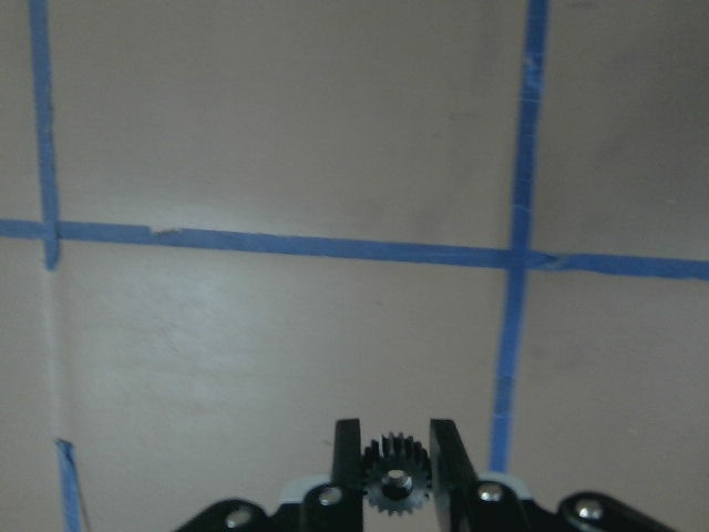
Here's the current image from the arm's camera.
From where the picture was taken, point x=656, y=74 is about 24 centimeters away.
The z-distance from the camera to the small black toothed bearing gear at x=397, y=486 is 15 centimeters.
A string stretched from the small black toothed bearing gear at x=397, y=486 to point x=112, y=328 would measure 20 centimeters.
